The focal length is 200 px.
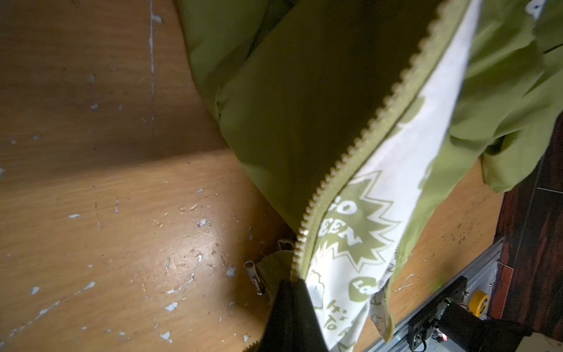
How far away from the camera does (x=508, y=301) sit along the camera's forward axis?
1.863ft

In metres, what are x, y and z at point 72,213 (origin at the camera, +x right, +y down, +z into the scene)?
(-0.134, 0.019, 0.121)

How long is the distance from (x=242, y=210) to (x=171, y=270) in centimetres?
6.9

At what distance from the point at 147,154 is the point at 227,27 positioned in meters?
0.095

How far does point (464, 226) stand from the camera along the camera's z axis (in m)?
0.408

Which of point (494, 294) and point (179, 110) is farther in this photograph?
point (494, 294)

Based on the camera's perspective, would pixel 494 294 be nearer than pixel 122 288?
No

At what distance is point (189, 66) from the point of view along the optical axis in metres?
0.132

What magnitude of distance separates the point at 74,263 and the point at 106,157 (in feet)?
0.224

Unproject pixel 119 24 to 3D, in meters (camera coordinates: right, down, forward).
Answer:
(-0.098, -0.083, 0.113)

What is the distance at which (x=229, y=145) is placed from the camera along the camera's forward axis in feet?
0.511

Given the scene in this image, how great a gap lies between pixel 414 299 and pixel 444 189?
23.7 centimetres

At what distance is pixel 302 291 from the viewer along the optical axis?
0.259 ft

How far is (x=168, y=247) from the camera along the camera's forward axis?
151 mm

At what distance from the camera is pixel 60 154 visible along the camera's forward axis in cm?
11.3

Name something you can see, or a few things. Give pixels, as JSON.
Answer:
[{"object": "zipper teeth", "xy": [365, 134]}]

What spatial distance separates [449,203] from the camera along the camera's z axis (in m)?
0.353

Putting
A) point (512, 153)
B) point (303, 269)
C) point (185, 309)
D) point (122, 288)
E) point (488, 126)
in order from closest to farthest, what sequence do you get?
point (303, 269) < point (122, 288) < point (185, 309) < point (488, 126) < point (512, 153)
